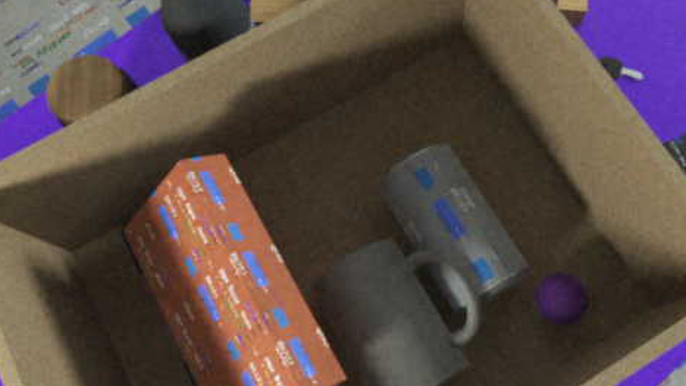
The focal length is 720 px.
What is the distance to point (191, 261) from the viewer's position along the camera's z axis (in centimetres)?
48.2

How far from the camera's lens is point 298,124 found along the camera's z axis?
62.3cm

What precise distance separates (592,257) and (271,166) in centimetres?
27.8

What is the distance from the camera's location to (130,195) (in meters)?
0.578

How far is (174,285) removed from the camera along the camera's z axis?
1.635ft

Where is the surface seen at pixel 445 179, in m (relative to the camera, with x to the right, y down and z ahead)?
(0.078, -0.010, 0.539)

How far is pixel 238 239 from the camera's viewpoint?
1.530 ft

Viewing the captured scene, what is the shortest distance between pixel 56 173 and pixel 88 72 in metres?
0.096

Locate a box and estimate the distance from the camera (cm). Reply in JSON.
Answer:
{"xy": [229, 301], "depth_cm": 46.2}

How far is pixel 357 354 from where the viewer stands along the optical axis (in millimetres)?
518

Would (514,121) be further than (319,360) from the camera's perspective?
Yes

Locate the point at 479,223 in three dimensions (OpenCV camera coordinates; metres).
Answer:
(0.101, 0.023, 0.529)

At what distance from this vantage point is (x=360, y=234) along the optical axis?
599mm

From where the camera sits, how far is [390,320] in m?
0.508

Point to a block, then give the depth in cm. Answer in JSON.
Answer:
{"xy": [572, 2], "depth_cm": 61.3}

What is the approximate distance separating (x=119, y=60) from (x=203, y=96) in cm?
20.6

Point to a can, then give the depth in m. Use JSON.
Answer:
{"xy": [451, 222], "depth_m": 0.528}

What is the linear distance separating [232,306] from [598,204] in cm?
28.7
